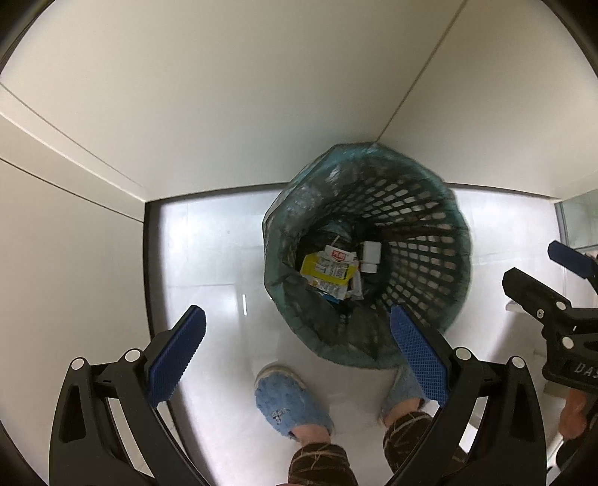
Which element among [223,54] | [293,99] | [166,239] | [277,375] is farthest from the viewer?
[166,239]

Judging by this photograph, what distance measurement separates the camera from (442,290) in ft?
0.938

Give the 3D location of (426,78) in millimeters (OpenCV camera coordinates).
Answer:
(124, -160, 149)

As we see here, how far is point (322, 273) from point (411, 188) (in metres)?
0.235

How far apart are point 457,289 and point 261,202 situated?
431 millimetres

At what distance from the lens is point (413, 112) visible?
20.8 cm

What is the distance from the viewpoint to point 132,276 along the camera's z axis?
1.155 feet

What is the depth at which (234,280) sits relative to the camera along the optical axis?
19.67 inches

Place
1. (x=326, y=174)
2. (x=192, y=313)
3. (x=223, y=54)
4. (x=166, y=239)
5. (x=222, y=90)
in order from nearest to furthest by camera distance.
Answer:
1. (x=192, y=313)
2. (x=223, y=54)
3. (x=222, y=90)
4. (x=326, y=174)
5. (x=166, y=239)

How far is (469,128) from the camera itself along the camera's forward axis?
0.709 ft

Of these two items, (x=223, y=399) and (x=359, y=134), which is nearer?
(x=359, y=134)

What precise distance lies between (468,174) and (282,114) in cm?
41.3

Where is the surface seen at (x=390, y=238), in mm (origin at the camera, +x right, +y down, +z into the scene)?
(187, -16, 434)

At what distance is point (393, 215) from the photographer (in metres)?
0.388

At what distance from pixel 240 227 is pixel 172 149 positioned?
27.7cm

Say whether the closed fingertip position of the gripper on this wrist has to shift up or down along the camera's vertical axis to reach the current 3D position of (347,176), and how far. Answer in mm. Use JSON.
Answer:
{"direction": "up", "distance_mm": 118}

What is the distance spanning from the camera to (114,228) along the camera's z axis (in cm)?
30.4

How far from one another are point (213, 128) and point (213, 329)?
1.413ft

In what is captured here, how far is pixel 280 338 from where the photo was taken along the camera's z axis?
49.1 centimetres

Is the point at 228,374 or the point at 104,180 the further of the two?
the point at 228,374

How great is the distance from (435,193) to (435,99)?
134 millimetres

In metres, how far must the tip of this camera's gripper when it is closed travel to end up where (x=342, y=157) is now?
0.190

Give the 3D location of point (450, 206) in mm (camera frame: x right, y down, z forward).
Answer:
(213, -55, 264)

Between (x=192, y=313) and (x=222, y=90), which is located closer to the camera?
(x=192, y=313)

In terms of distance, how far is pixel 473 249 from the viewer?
52.5 centimetres

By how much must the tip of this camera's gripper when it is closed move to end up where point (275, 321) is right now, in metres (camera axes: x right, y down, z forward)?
(-0.048, 0.134, 0.364)

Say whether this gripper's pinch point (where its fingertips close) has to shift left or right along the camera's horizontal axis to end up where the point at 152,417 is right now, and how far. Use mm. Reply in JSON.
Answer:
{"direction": "left", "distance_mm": 38}
